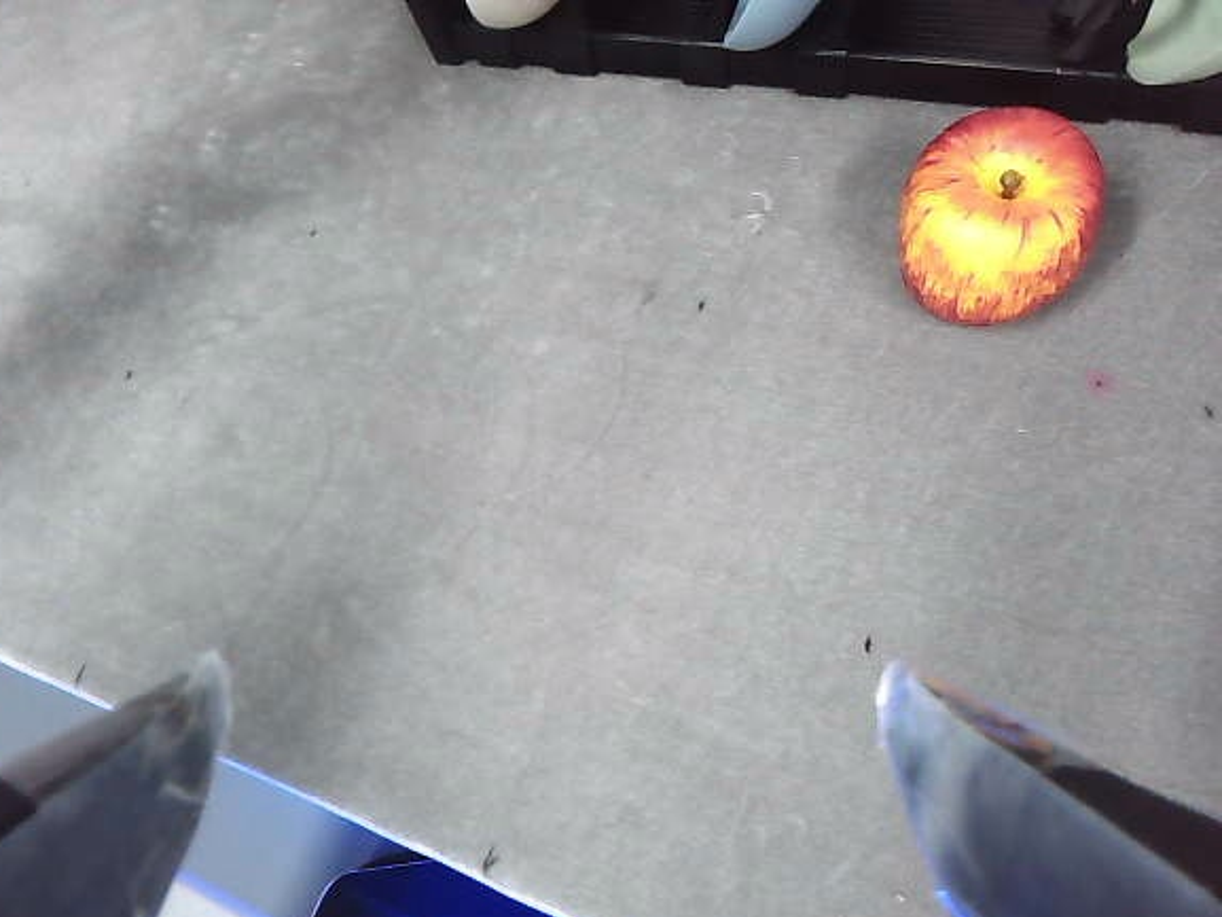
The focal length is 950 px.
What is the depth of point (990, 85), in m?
0.409
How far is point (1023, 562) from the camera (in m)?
0.347
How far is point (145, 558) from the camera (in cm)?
45.6
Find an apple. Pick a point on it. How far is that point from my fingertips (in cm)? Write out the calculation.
Where the fingertips would meet: at (560, 689), depth ≈ 13.4 cm
Apple: at (1002, 195), depth ≈ 33.8 cm
Ahead = object depth − fingertip depth = 33.8 − 13.4 = 20.4 cm
Right of the fingertips ≈ 15.5 cm
Down from the fingertips ≈ -13.5 cm
Total distance = √(ahead² + right² + down²) = √(20.4² + 15.5² + (-13.5)²) = 29.0 cm
